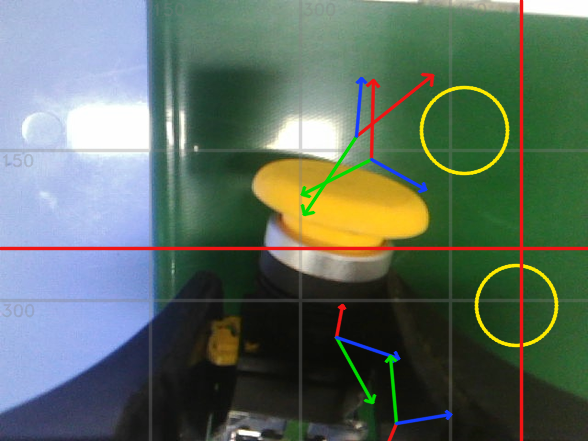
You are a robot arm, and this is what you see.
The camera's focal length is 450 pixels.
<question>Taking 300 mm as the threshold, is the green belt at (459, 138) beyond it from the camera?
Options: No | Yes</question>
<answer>No</answer>
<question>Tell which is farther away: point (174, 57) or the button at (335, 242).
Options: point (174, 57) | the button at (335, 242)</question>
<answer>point (174, 57)</answer>
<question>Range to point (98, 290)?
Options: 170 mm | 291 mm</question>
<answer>170 mm</answer>
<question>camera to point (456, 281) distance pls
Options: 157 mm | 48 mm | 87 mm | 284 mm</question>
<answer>157 mm</answer>
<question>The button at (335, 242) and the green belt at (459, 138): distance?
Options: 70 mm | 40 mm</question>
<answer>70 mm</answer>
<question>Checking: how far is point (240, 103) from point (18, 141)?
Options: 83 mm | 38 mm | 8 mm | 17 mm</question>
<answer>83 mm</answer>
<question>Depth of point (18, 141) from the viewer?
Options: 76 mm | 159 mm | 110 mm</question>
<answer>159 mm</answer>
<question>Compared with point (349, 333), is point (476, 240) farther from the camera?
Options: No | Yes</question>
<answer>Yes</answer>
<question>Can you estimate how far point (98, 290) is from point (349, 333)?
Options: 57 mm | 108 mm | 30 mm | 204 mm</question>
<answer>108 mm</answer>
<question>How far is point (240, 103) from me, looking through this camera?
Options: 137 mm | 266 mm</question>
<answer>137 mm</answer>
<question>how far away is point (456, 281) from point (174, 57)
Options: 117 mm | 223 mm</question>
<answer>117 mm</answer>
